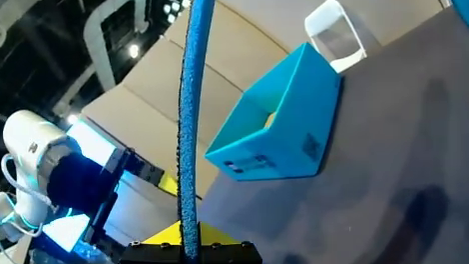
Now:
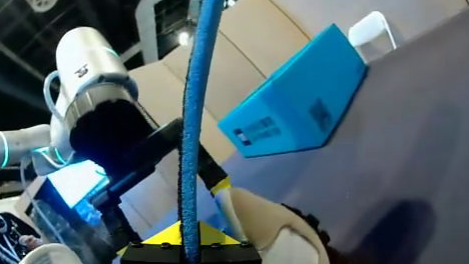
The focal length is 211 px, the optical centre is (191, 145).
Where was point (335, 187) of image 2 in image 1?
[337, 220]
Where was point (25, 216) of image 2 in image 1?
out of view
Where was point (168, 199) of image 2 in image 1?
[158, 220]
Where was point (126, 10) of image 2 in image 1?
[74, 32]
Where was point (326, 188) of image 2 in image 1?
[330, 221]
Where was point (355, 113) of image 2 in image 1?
[341, 137]
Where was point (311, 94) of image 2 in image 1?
[301, 130]
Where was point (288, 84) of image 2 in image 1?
[281, 128]
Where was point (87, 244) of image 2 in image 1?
out of view
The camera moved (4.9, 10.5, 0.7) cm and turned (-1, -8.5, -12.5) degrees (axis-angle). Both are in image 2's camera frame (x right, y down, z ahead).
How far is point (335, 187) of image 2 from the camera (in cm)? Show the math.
In image 1: (337, 220)
Lens distortion: too large to triangulate
Depth by eye ≈ 20.5 cm
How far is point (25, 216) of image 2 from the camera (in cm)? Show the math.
In image 1: out of view, so can't triangulate
Depth by eye ≈ 195.5 cm
